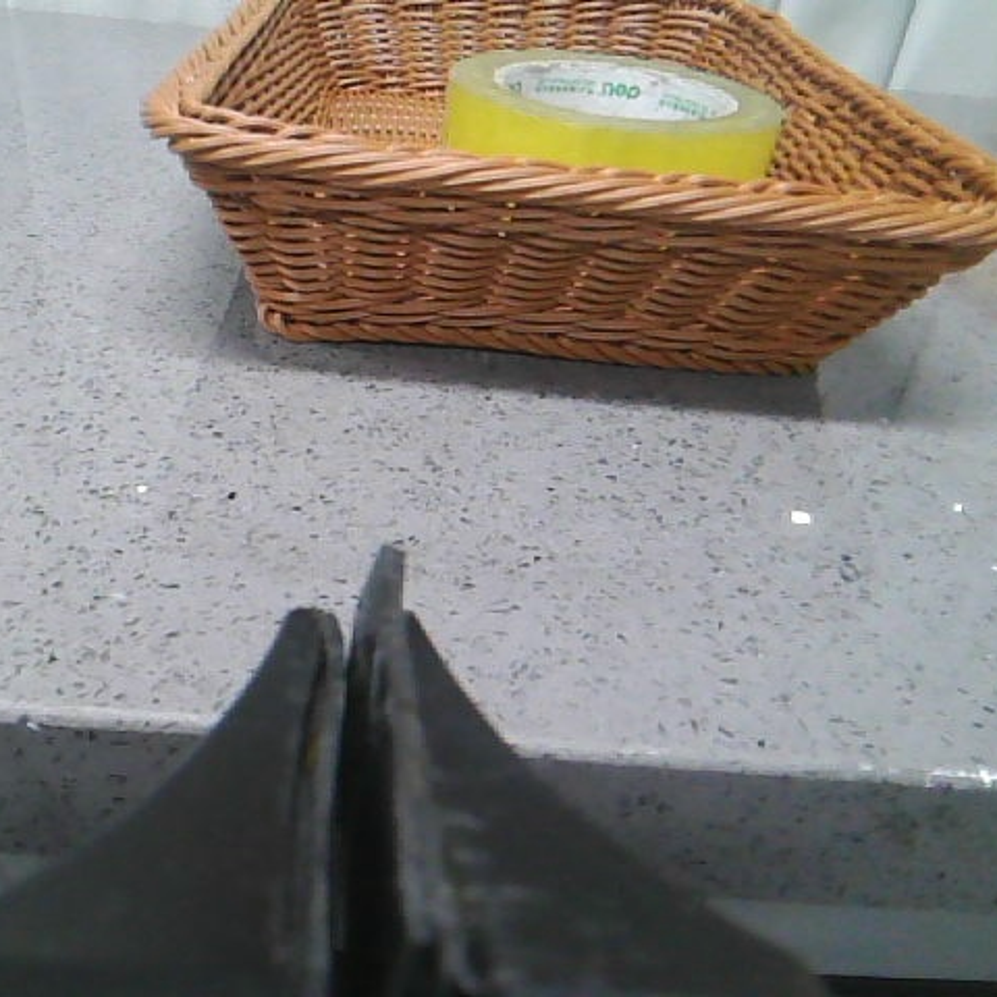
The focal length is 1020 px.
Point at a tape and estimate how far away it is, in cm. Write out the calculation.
Position in the image: (634, 125)
Endpoints: (447, 96), (782, 126)
Size in pixels = sqrt((782 - 447)**2 + (126 - 96)**2) = 336 px
Physical size ~ 10.6 cm
Depth = focal length * physical size / size in pixels = 1020 * 10.6 / 336 = 32.2 cm
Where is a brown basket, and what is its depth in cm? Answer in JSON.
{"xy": [374, 233], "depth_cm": 27.0}
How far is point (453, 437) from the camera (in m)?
0.270
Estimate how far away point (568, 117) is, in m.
0.307
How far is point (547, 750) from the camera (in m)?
0.182
